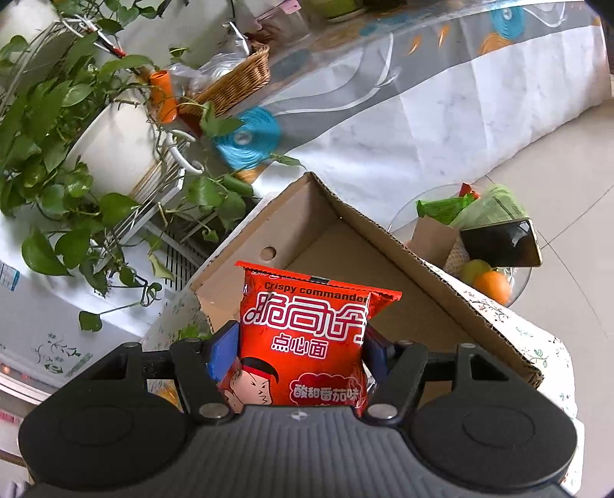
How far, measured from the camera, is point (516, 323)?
0.217 m

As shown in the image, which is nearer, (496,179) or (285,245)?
(285,245)

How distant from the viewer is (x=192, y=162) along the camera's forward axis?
1.253 feet

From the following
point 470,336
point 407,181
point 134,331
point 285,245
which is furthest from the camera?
point 407,181

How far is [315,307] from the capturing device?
0.412 ft

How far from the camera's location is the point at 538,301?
364 millimetres

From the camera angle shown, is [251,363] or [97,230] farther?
[97,230]

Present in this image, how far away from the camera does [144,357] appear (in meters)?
0.081

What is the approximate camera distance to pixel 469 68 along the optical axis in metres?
0.360

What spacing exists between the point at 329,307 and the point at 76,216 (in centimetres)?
37.2

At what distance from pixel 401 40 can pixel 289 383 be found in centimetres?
47.4

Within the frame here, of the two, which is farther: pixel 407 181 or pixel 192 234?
pixel 192 234

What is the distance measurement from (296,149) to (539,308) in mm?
505

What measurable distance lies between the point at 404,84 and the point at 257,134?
256 millimetres

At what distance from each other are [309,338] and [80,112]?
441mm

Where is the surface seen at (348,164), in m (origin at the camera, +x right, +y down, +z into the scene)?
(0.091, -0.174, 0.484)

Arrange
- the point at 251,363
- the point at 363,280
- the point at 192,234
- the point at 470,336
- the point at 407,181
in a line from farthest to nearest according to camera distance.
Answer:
the point at 192,234 > the point at 407,181 > the point at 363,280 > the point at 470,336 > the point at 251,363

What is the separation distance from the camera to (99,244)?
36.1cm

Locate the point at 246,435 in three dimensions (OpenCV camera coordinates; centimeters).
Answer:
(-1.0, 3.5, 4.9)

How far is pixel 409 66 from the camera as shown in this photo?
0.354m

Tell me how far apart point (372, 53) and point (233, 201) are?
0.312 metres

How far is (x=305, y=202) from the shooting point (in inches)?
12.22

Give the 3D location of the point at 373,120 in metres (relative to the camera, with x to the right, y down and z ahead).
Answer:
(0.128, -0.237, 0.426)
